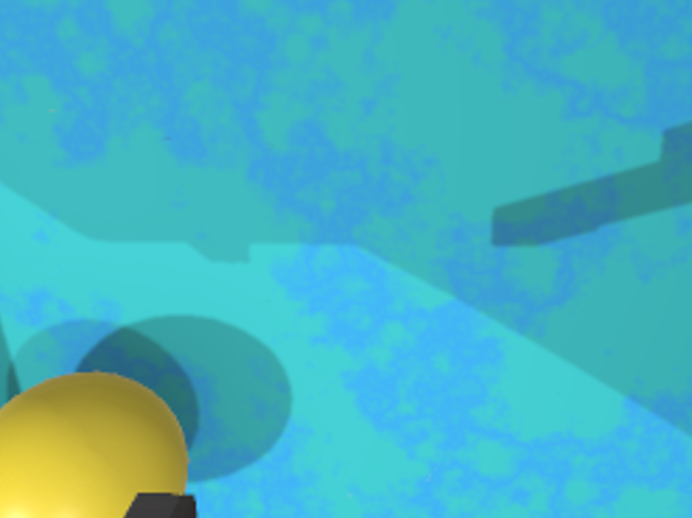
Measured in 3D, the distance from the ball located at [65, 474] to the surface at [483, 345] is 10 cm.
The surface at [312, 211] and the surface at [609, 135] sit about 7 cm from each other.
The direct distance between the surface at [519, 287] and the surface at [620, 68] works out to 6 cm.
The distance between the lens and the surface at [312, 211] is 19 cm.
